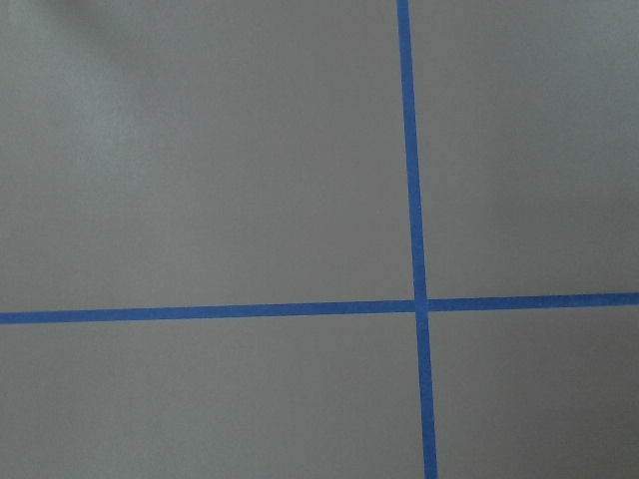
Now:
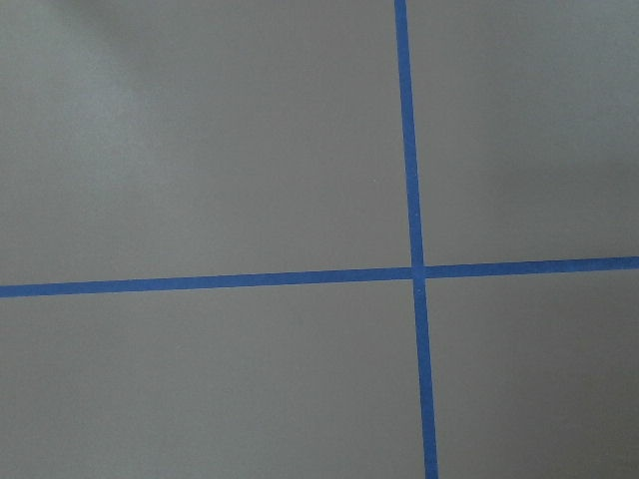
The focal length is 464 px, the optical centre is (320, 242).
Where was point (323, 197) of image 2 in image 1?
[326, 227]
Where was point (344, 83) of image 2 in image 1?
[348, 112]
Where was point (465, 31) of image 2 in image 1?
[470, 60]
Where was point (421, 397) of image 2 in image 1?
[423, 432]
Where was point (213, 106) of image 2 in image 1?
[215, 133]
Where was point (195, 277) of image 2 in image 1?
[196, 307]
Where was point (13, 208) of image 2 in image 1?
[13, 234]
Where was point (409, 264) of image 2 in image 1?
[412, 297]
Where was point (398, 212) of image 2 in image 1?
[401, 243]
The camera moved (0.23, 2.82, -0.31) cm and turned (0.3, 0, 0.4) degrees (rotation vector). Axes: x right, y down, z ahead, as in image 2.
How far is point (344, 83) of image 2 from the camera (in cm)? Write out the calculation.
Same point in image 1: (348, 112)
Lens distortion: small
With the camera's turn undone = (348, 112) rotated by (-0.3, 0, -0.4) degrees = (347, 114)
Disparity in y = 114 - 83 = 31 px
Pixels from centre = 114 - 242 = -128 px
Depth = (focal length * move down - pixels from centre * move ahead) / disparity = (464 * 2.82 - (-128) * (-0.31)) / 31 = (1308.48 - 39.68) / 31 = 1268.8 / 31 = 40.9 cm
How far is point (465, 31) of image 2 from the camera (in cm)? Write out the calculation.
Same point in image 1: (470, 60)
Lens distortion: small
With the camera's turn undone = (470, 60) rotated by (-0.3, 0, -0.4) degrees = (468, 62)
Disparity in y = 62 - 31 = 31 px
Pixels from centre = 62 - 242 = -180 px
Depth = (focal length * move down - pixels from centre * move ahead) / disparity = (464 * 2.82 - (-180) * (-0.31)) / 31 = (1308.48 - 55.8) / 31 = 1252.68 / 31 = 40.4 cm
